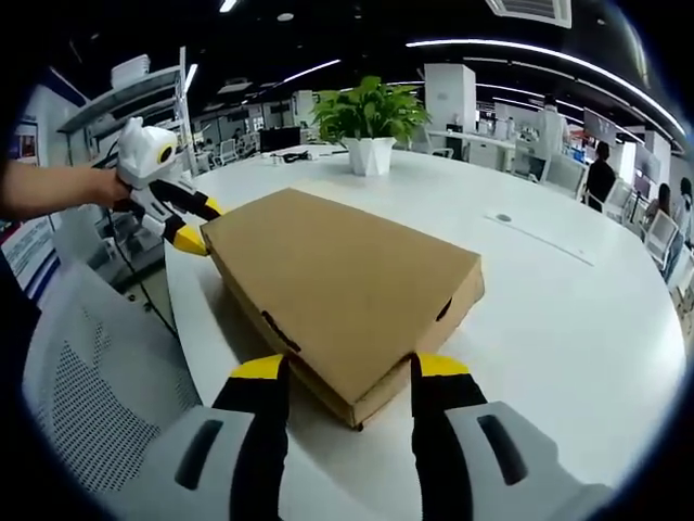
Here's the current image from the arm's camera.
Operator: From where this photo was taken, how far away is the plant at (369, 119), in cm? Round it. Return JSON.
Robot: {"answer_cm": 57}
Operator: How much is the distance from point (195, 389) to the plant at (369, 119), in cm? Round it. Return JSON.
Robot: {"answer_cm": 70}
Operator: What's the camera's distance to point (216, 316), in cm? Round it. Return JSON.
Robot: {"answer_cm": 25}
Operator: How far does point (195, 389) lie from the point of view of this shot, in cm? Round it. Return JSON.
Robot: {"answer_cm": 17}
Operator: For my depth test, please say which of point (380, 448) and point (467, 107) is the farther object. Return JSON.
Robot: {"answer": "point (467, 107)"}
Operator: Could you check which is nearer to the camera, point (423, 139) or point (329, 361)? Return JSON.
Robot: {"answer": "point (329, 361)"}
